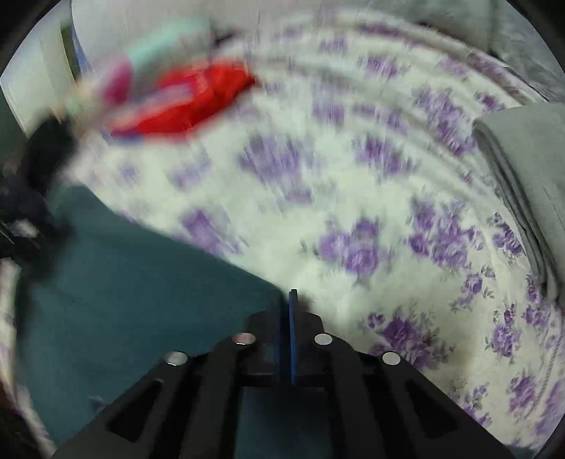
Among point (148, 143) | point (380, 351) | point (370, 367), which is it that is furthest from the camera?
point (148, 143)

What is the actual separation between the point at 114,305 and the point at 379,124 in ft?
0.938

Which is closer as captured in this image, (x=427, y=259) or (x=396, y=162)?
(x=427, y=259)

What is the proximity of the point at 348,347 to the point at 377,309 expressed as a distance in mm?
64

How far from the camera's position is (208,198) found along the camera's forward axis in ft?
0.571

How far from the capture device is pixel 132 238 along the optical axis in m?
0.153

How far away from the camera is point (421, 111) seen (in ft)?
0.598

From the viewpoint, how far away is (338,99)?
21.7 centimetres

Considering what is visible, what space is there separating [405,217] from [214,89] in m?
0.262

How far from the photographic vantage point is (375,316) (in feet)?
0.389

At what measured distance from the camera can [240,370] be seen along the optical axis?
0.203 ft

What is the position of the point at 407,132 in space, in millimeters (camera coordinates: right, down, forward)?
(129, -103, 186)

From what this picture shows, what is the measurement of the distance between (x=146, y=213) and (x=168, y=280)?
0.082 meters

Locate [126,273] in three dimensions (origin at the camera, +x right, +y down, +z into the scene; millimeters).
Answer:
(-118, 32, 133)

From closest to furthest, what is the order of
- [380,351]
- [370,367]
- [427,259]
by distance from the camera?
[370,367], [380,351], [427,259]

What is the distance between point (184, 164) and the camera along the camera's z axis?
203 mm

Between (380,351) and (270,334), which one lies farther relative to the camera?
(380,351)

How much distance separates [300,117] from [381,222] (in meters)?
0.146

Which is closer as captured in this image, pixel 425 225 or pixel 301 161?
pixel 425 225

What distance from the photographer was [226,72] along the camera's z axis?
0.247m

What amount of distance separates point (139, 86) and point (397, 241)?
54.0 centimetres

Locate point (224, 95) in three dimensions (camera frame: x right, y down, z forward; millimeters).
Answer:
(-74, -171, 236)

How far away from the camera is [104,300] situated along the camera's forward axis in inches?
4.71
